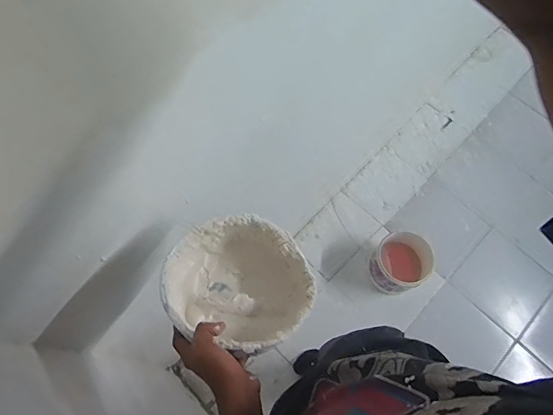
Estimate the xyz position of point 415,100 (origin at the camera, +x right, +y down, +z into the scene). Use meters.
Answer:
(0.544, -0.420, 1.641)

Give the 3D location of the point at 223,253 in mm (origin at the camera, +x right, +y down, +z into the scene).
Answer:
(-77, 68, 615)

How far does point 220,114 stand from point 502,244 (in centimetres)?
109.9

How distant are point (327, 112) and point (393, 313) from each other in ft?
2.544

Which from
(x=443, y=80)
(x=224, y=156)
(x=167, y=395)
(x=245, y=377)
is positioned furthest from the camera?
(x=443, y=80)

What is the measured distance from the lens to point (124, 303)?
76.4 centimetres

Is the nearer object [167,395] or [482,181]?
[167,395]

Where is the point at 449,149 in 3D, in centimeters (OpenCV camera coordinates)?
(66.6, -22.4, 161.3)

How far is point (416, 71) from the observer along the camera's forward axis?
62.59 inches

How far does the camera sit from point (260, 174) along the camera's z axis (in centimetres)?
149.7

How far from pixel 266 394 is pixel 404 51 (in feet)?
4.222

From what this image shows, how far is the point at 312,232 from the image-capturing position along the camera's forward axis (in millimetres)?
1505

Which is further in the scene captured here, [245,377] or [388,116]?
[388,116]

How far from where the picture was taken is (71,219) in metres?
0.505

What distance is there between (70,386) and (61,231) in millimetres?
253

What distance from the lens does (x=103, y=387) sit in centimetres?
69.7

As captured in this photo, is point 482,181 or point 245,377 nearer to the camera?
point 245,377

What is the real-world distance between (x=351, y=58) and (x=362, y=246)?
0.712m

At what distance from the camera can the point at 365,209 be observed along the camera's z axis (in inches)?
60.67

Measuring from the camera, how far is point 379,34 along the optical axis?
153.9cm

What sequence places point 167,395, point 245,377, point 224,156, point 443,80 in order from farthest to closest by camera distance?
point 443,80
point 224,156
point 167,395
point 245,377

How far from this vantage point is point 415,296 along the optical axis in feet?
4.624

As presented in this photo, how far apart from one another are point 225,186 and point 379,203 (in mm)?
571
